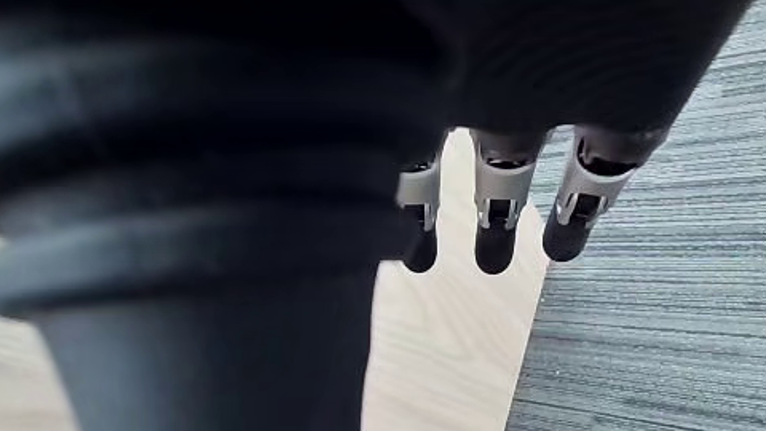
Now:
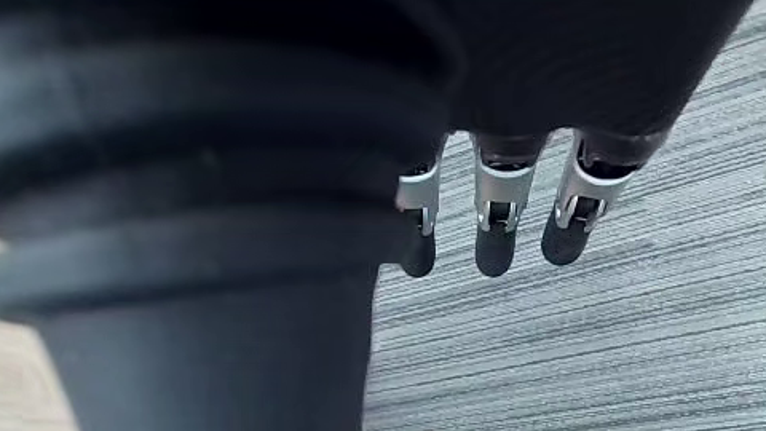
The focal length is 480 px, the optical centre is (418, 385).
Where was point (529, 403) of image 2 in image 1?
[757, 383]
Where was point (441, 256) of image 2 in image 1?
[696, 184]
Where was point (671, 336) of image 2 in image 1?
out of view
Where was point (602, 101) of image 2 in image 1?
on the gripper
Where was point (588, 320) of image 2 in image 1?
out of view
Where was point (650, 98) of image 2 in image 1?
on the gripper
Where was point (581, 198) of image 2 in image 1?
on the gripper
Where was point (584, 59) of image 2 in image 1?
on the gripper
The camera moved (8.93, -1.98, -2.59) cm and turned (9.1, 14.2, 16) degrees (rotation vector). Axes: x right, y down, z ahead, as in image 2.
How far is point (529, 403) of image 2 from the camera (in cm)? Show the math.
In image 1: (757, 383)
Lens distortion: small
With the camera's turn undone = (757, 383) rotated by (-9.1, -14.2, -16) degrees = (602, 388)
Disparity in x = 602 - 529 = 73 px
Pixels from centre = 602 - 418 = 184 px
Depth = (focal length × move right - pixels from centre × move ahead) / disparity = (480 × 8.93 - 184 × (-2.59)) / 73 = (4286.4 - (-476.56)) / 73 = 4762.96 / 73 = 65.2 cm
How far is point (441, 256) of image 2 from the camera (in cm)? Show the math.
In image 1: (696, 184)
Lens distortion: small
With the camera's turn undone = (696, 184) rotated by (-9.1, -14.2, -16) degrees = (500, 238)
Disparity in x = 500 - 441 = 59 px
Pixels from centre = 500 - 418 = 82 px
Depth = (focal length × move right - pixels from centre × move ahead) / disparity = (480 × 8.93 - 82 × (-2.59)) / 59 = (4286.4 - (-212.38)) / 59 = 4498.78 / 59 = 76.3 cm
